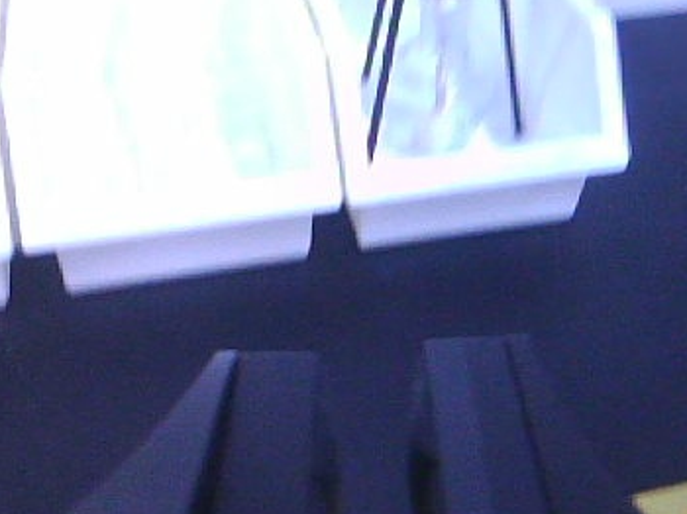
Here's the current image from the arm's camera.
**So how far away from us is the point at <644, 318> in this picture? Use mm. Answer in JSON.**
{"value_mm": 513}

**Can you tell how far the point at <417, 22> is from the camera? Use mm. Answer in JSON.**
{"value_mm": 550}

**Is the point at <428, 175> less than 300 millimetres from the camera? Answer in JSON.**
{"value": false}

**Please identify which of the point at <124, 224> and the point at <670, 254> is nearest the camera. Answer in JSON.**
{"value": "point at <124, 224>"}

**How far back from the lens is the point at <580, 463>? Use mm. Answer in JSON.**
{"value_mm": 92}

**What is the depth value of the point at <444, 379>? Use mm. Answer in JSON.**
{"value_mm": 103}

